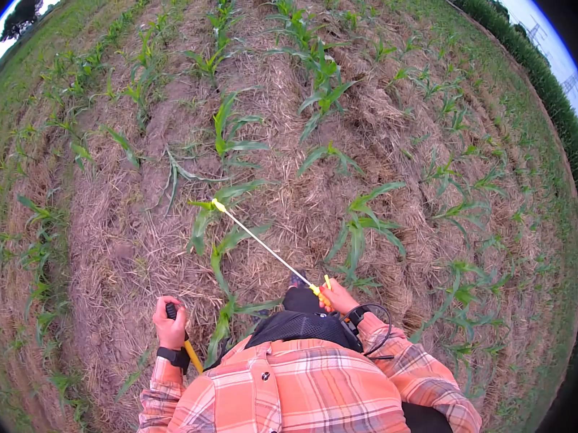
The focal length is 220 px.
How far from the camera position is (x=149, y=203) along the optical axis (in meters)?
1.148

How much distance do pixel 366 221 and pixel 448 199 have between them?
110.6 cm

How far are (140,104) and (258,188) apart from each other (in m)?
1.135

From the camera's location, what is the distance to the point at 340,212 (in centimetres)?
136.4

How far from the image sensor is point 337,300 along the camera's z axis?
0.501 meters

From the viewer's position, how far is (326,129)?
4.983 ft

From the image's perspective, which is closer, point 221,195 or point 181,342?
point 181,342

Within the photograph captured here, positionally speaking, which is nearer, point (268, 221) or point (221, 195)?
point (221, 195)

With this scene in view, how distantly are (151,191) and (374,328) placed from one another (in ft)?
4.346

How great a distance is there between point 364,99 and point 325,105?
0.536m

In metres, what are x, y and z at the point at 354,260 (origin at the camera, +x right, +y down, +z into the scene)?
(0.266, 0.177, 0.866)

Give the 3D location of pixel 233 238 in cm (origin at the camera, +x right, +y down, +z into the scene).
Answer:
(-24.9, 9.8, 98.3)

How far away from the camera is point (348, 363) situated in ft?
0.766

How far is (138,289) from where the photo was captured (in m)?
1.027

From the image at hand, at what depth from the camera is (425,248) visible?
1.327m

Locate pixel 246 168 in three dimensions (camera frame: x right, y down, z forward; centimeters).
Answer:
(-24.8, -27.9, 126.1)

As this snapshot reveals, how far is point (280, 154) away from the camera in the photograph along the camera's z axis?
142.9 centimetres

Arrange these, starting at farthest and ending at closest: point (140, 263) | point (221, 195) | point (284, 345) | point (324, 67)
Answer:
point (324, 67), point (140, 263), point (221, 195), point (284, 345)

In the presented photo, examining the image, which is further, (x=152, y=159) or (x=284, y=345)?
(x=152, y=159)

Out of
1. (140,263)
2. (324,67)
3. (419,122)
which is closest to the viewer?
(140,263)

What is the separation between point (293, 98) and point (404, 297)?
1.546 metres

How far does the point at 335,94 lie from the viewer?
1.110 m

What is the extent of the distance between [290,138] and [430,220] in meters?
1.213
